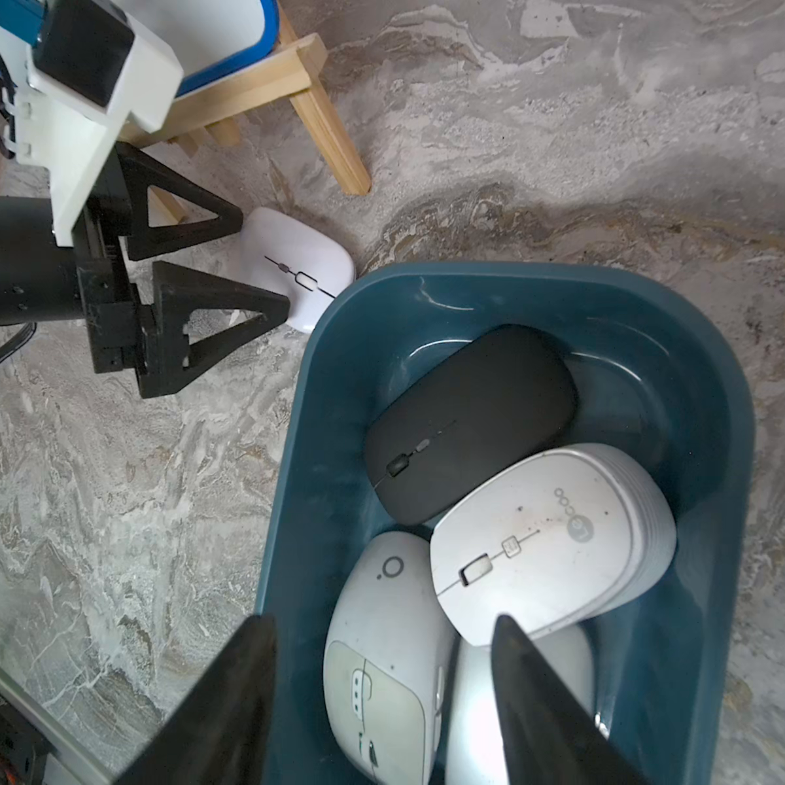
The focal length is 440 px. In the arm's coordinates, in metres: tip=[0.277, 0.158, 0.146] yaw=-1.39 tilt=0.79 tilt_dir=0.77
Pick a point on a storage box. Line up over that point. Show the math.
Storage box: at (732, 407)
Going straight down, the gripper lands at: (503, 558)
Gap right in the image ≈ 0.075 m
Gap up in the image ≈ 0.051 m
Image right, in the arm's axes = (cos(yaw), sin(yaw)) = (cos(-1.39), sin(-1.39)) = (0.180, -0.984)
Image up, in the arm's axes = (-sin(yaw), cos(yaw)) = (0.984, 0.180)
Move = gap right · image right + gap up · image up = 0.075 · (0.180, -0.984) + 0.051 · (0.984, 0.180) = (0.064, -0.065) m
Target = tip + move = (0.277, 0.158) + (0.064, -0.065) = (0.341, 0.093) m
Distance to move = √(0.064² + (-0.065)²) = 0.091 m
Lined up already (within 0.02 m)? 0.091 ≥ 0.02, so no
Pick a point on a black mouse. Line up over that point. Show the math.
Black mouse: at (473, 420)
Going straight down, the gripper lands at: (503, 558)
Gap right in the image ≈ -0.016 m
Gap up in the image ≈ 0.055 m
Image right, in the arm's axes = (cos(yaw), sin(yaw)) = (cos(-1.39), sin(-1.39)) = (0.180, -0.984)
Image up, in the arm's axes = (-sin(yaw), cos(yaw)) = (0.984, 0.180)
Move = gap right · image right + gap up · image up = -0.016 · (0.180, -0.984) + 0.055 · (0.984, 0.180) = (0.051, 0.026) m
Target = tip + move = (0.277, 0.158) + (0.051, 0.026) = (0.328, 0.184) m
Distance to move = √(0.051² + 0.026²) = 0.057 m
Lined up already (within 0.02 m)? 0.057 ≥ 0.02, so no
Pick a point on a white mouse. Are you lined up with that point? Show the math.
White mouse: at (547, 537)
Going straight down, the gripper lands at: (503, 558)
Gap right in the image ≈ 0.017 m
Gap up in the image ≈ 0.009 m
Image right, in the arm's axes = (cos(yaw), sin(yaw)) = (cos(-1.39), sin(-1.39)) = (0.180, -0.984)
Image up, in the arm's axes = (-sin(yaw), cos(yaw)) = (0.984, 0.180)
Move = gap right · image right + gap up · image up = 0.017 · (0.180, -0.984) + 0.009 · (0.984, 0.180) = (0.012, -0.015) m
Target = tip + move = (0.277, 0.158) + (0.012, -0.015) = (0.289, 0.143) m
Distance to move = √(0.012² + (-0.015)²) = 0.019 m
Lined up (within 0.02 m)? 0.019 < 0.02, so yes
